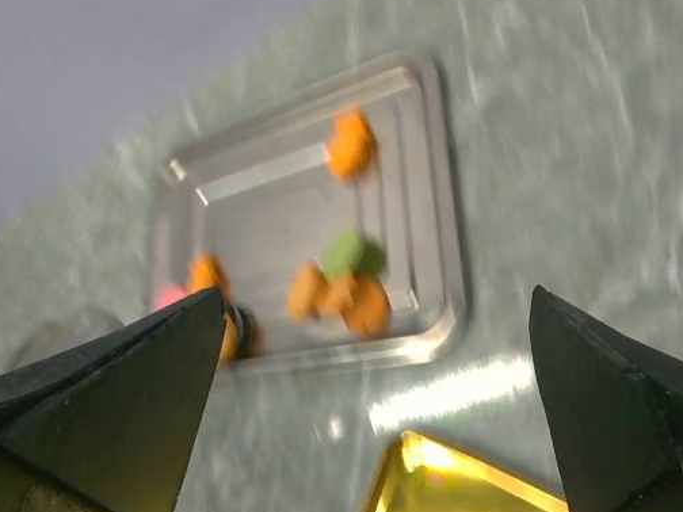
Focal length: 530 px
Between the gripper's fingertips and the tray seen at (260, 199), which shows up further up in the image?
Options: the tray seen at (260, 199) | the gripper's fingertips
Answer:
the tray seen at (260, 199)
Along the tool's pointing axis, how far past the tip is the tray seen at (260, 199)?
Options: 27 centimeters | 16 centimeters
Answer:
27 centimeters
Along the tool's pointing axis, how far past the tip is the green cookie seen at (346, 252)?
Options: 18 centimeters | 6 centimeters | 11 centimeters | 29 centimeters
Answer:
18 centimeters
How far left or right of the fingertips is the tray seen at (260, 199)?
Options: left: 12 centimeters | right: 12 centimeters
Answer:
left: 12 centimeters
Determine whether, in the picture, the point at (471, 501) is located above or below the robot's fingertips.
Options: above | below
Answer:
below
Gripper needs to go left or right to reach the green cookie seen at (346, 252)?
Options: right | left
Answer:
left
